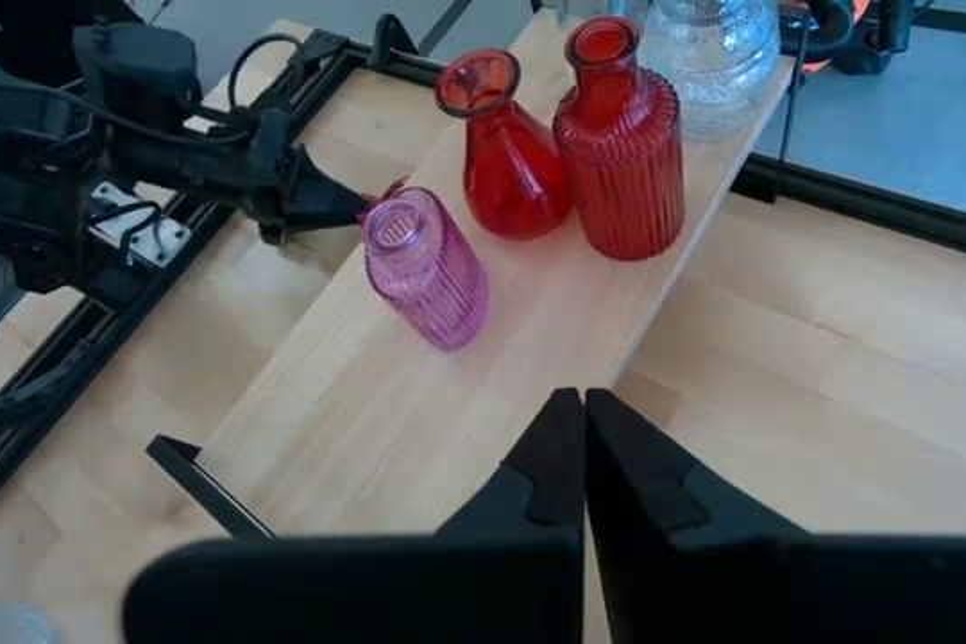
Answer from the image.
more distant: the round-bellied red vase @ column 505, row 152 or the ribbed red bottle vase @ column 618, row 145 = round-bellied red vase
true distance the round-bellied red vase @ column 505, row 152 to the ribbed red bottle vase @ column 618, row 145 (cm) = 6.9
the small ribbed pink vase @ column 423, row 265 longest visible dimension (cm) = 9.0
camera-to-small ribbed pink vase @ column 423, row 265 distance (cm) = 28.4
